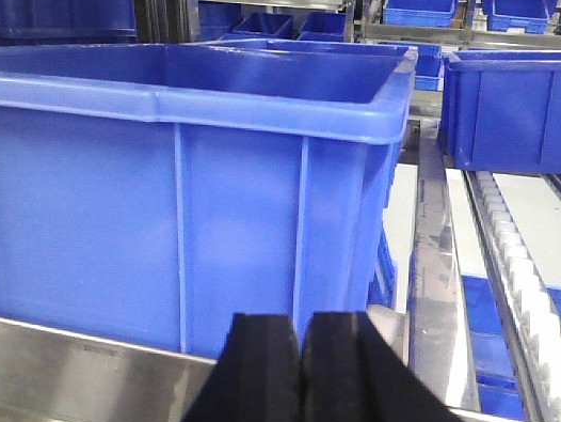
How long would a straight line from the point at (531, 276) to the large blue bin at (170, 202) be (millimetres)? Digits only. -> 345
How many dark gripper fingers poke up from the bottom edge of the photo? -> Two
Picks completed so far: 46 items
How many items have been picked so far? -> 46 items
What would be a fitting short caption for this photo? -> Blue bins on metal shelving
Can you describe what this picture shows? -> A close view of a big blue plastic bin on a metal surface, with more blue bins behind it, metal rails to the right and a dark gripper at the bottom edge.
